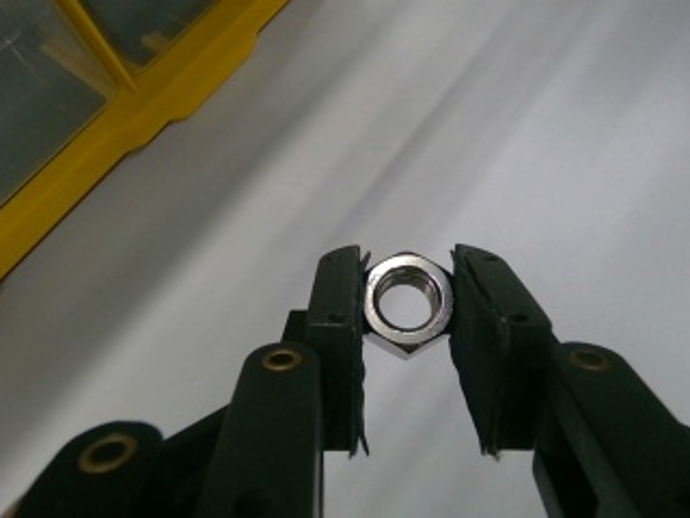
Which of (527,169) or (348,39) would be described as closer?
(527,169)

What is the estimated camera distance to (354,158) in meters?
0.216

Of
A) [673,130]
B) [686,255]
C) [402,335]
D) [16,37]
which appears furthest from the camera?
[673,130]

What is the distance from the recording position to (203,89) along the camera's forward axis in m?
0.225

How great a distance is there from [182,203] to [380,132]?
9.7 centimetres

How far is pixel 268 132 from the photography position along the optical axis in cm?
22.3

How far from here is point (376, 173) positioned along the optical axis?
0.213 m

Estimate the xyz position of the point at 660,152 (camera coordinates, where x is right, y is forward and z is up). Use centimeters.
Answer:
(14.4, 20.7, 4.9)

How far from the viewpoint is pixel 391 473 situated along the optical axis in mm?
170

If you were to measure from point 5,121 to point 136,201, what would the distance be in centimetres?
5.6

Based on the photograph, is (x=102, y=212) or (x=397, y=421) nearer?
(x=397, y=421)

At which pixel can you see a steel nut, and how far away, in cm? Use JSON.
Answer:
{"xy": [410, 303], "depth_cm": 18.8}

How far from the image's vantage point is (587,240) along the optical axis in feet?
0.640

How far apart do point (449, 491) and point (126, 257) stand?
0.530ft

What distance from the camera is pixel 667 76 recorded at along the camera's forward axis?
22.0 cm

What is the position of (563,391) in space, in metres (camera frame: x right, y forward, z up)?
(0.030, 0.062, -0.018)

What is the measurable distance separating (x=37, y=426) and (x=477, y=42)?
26.1cm

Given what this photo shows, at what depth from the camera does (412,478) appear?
0.169 meters
